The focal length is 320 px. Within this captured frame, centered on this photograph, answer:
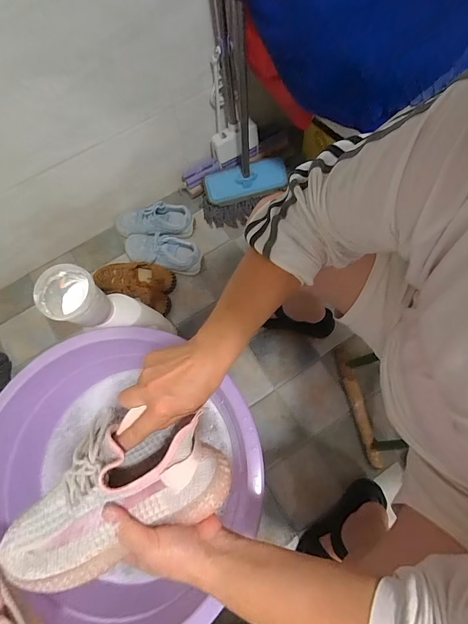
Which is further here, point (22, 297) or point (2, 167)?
point (22, 297)

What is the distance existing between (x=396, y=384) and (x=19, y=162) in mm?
862

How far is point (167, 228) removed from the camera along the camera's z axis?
928mm

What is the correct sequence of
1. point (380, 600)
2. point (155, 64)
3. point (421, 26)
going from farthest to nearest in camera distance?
point (155, 64) → point (421, 26) → point (380, 600)

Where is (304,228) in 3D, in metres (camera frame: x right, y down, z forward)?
(0.075, -0.089, 0.345)

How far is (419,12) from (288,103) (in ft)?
0.857

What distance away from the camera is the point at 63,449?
61.4 centimetres

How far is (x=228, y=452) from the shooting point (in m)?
0.598

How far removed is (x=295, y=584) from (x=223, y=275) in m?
0.730

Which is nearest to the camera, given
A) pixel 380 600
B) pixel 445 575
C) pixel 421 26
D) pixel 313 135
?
pixel 380 600

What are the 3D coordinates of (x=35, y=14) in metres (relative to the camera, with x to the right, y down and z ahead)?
(-0.327, -0.490, 0.534)

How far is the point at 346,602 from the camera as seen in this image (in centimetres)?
27.3

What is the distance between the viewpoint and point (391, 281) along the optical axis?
0.439 metres

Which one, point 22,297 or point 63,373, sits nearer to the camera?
point 63,373

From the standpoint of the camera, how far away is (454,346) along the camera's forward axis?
0.275 metres

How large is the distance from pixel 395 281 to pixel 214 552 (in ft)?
1.248

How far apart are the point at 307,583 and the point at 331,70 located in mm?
732

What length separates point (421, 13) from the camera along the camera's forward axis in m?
0.521

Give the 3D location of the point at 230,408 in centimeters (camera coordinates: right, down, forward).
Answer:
(-0.5, 15.5, 52.2)

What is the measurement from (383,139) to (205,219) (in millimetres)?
767

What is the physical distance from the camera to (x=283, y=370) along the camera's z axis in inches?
33.45

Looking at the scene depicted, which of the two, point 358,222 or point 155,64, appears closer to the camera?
point 358,222

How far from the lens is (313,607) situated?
0.272 meters
